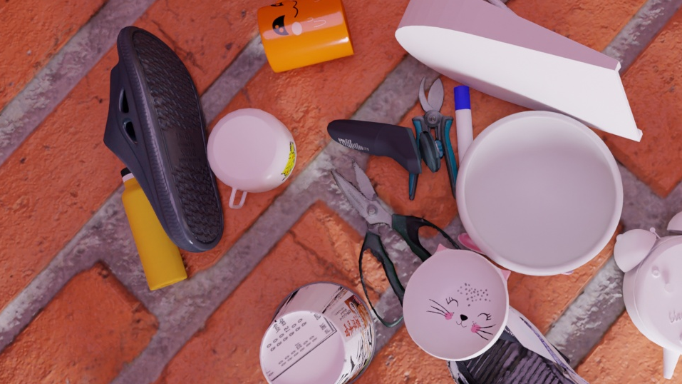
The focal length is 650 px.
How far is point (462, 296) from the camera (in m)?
0.676
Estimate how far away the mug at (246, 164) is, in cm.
75.3
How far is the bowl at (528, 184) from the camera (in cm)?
72.6
